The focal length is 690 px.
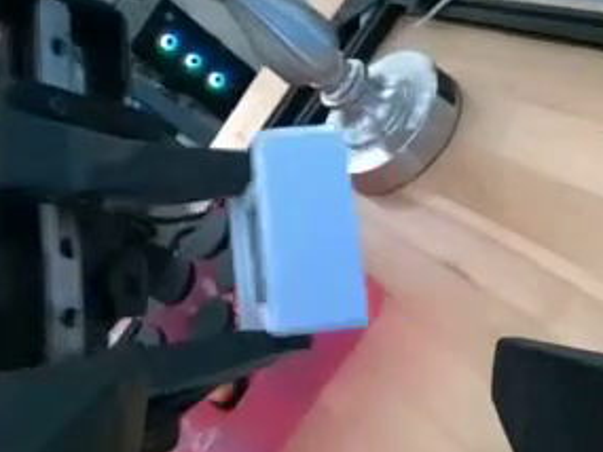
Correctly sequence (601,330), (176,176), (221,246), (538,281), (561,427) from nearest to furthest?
(561,427)
(176,176)
(601,330)
(538,281)
(221,246)

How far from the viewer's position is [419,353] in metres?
0.501

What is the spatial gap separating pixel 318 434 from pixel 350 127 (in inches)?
10.29

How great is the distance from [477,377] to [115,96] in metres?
0.328

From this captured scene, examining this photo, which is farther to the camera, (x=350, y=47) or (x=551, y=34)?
(x=350, y=47)

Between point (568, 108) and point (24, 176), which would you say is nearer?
point (24, 176)

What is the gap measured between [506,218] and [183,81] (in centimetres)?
220.4

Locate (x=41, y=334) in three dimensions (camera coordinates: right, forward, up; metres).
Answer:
(-0.073, 0.188, -0.031)

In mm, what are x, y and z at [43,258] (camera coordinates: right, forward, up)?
(-73, 190, -9)

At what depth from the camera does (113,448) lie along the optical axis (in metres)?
0.086

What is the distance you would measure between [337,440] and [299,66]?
290 mm

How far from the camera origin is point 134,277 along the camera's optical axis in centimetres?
22.5

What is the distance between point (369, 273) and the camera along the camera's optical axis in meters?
0.576

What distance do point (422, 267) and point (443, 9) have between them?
0.258 metres

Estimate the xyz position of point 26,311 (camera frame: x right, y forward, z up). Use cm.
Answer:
(-7.7, 18.8, -2.4)

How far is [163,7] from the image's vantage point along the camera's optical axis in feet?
8.199

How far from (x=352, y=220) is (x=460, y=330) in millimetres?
392

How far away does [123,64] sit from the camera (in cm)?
22.8

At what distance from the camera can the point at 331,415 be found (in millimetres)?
531

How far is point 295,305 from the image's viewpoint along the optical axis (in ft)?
0.369

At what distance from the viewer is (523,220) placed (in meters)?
0.493

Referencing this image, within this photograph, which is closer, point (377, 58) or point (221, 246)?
point (221, 246)

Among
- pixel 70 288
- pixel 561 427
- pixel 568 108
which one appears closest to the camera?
pixel 561 427
